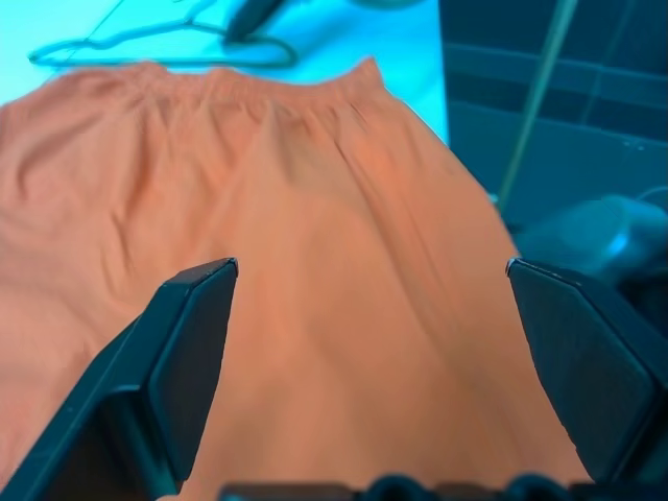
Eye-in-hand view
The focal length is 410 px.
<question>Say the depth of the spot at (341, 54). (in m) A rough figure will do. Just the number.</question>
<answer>0.38</answer>
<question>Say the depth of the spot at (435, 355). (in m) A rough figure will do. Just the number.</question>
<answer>0.18</answer>
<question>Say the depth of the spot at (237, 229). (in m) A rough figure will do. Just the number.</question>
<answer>0.23</answer>
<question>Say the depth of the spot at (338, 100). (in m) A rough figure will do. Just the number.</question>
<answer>0.31</answer>
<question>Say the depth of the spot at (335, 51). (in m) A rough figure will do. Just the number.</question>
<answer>0.39</answer>
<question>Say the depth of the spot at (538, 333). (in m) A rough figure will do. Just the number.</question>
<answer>0.09</answer>
